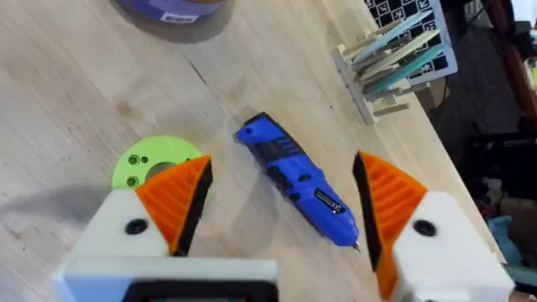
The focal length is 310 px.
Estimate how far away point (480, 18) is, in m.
2.676
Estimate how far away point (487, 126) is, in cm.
262.6
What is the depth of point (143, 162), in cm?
28.3
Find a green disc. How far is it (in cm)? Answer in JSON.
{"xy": [159, 151], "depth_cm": 28.5}
